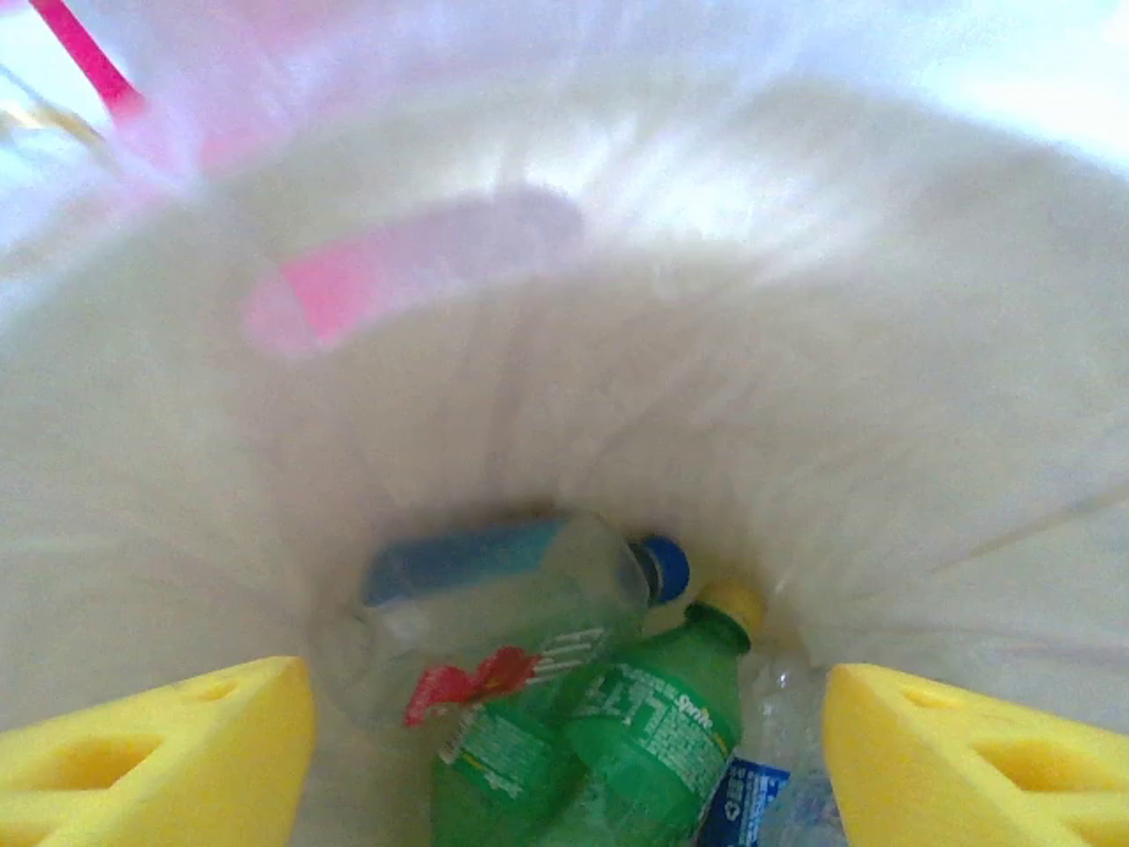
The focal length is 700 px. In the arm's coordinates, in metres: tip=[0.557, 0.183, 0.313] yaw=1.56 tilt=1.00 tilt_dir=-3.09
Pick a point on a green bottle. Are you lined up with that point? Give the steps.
Green bottle: pixel (618, 734)
Spot straight below the gripper: (627, 806)
Offset right in the picture ≈ -0.002 m
Offset up in the picture ≈ 0.024 m
Picture right, in the arm's axes = (cos(yaw), sin(yaw)) = (cos(1.56), sin(1.56)) = (0.011, 1.000)
Picture up, in the arm's axes = (-sin(yaw), cos(yaw)) = (-1.000, 0.011)
Move = offset right × picture right + offset up × picture up = -0.002 × (0.011, 1.000) + 0.024 × (-1.000, 0.011) = (-0.024, -0.002) m
Goal = tip + move = (0.557, 0.183) + (-0.024, -0.002) = (0.533, 0.181) m
Length of the move = √((-0.024)² + (-0.002)²) = 0.024 m
Lined up (within 0.02 m)? 0.024 ≥ 0.02, so no
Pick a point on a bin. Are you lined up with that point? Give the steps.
Bin: pixel (530, 353)
Spot straight below the gripper: (627, 806)
Offset right in the picture ≈ -0.019 m
Offset up in the picture ≈ 0.112 m
Picture right, in the arm's axes = (cos(yaw), sin(yaw)) = (cos(1.56), sin(1.56)) = (0.011, 1.000)
Picture up, in the arm's axes = (-sin(yaw), cos(yaw)) = (-1.000, 0.011)
Move = offset right × picture right + offset up × picture up = -0.019 × (0.011, 1.000) + 0.112 × (-1.000, 0.011) = (-0.112, -0.018) m
Goal = tip + move = (0.557, 0.183) + (-0.112, -0.018) = (0.445, 0.165) m
Length of the move = √((-0.112)² + (-0.018)²) = 0.113 m
Lined up (within 0.02 m)? 0.113 ≥ 0.02, so no
